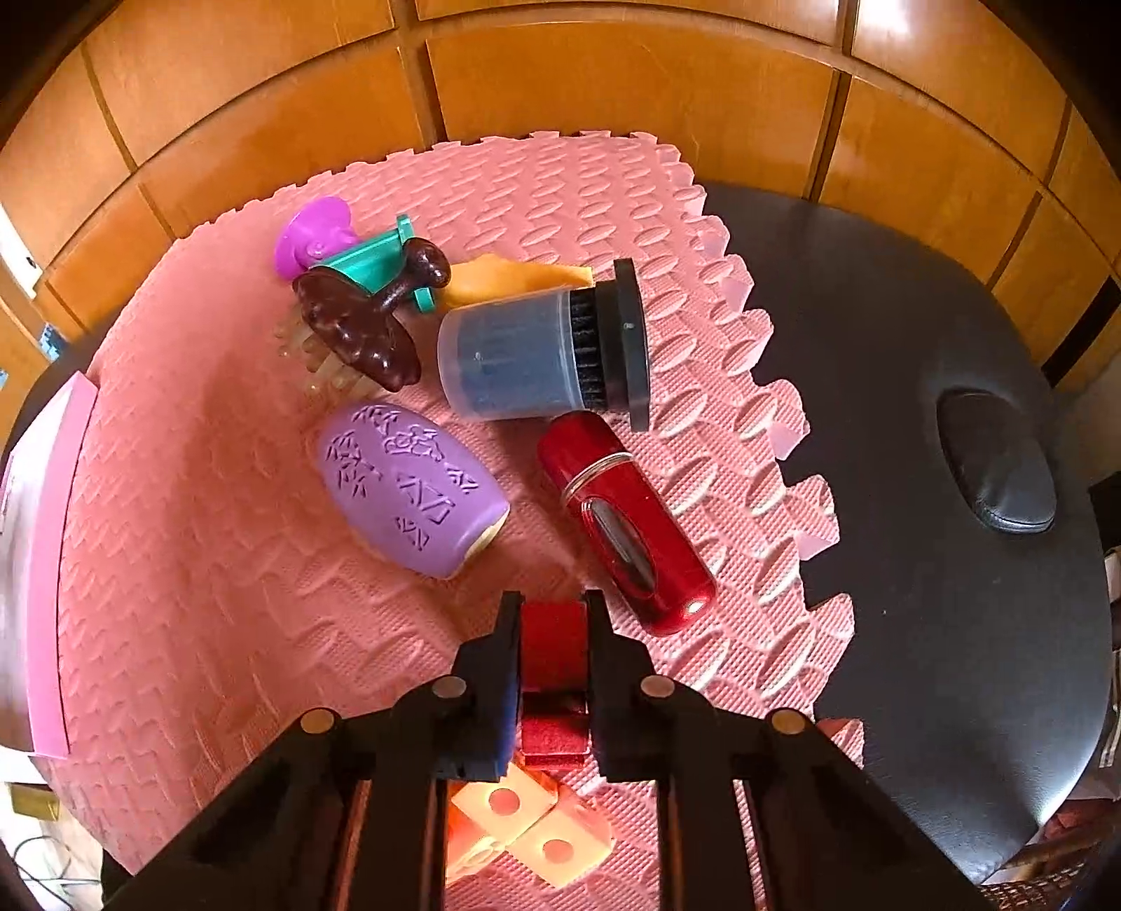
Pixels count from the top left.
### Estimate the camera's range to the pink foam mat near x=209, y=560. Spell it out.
Six inches.

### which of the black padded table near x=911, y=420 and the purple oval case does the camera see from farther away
The black padded table.

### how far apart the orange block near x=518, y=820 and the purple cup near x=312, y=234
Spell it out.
Ten inches.

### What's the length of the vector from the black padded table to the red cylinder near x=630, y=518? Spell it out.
Seven inches.

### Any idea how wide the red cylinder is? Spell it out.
One inch.

